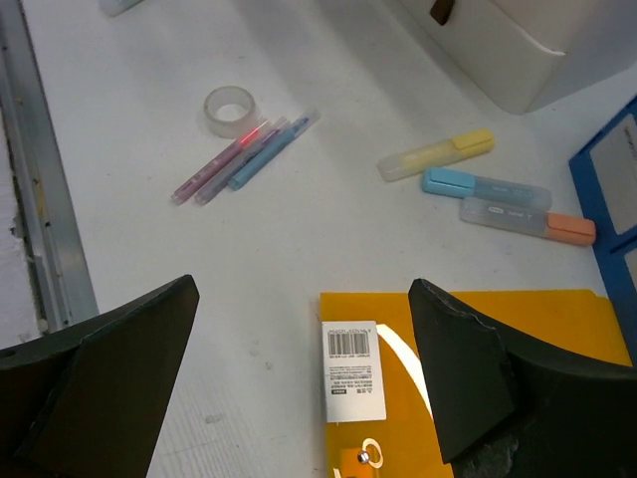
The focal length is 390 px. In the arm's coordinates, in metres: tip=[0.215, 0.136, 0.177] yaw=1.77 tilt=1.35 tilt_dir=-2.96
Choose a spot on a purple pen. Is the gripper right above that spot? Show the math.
Purple pen: pixel (191, 186)
Where the gripper would land: (295, 362)
Gap right in the picture ≈ -0.098 m
Gap up in the picture ≈ 0.147 m
Picture right, in the arm's axes = (cos(yaw), sin(yaw)) = (cos(1.77), sin(1.77)) = (-0.198, 0.980)
Picture up, in the arm's axes = (-sin(yaw), cos(yaw)) = (-0.980, -0.198)
Move = gap right × picture right + gap up × picture up = -0.098 × (-0.198, 0.980) + 0.147 × (-0.980, -0.198) = (-0.125, -0.125) m
Goal = tip + move = (0.215, 0.136) + (-0.125, -0.125) = (0.090, 0.011) m
Length of the move = √((-0.125)² + (-0.125)²) = 0.177 m
Lined up (within 0.02 m)? 0.177 ≥ 0.02, so no
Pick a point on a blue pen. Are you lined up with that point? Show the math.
Blue pen: pixel (311, 117)
Where the gripper would land: (295, 362)
Gap right in the picture ≈ 0.007 m
Gap up in the picture ≈ 0.240 m
Picture right, in the arm's axes = (cos(yaw), sin(yaw)) = (cos(1.77), sin(1.77)) = (-0.198, 0.980)
Picture up, in the arm's axes = (-sin(yaw), cos(yaw)) = (-0.980, -0.198)
Move = gap right × picture right + gap up × picture up = 0.007 × (-0.198, 0.980) + 0.240 × (-0.980, -0.198) = (-0.237, -0.041) m
Goal = tip + move = (0.215, 0.136) + (-0.237, -0.041) = (-0.022, 0.095) m
Length of the move = √((-0.237)² + (-0.041)²) = 0.241 m
Lined up (within 0.02 m)? 0.241 ≥ 0.02, so no
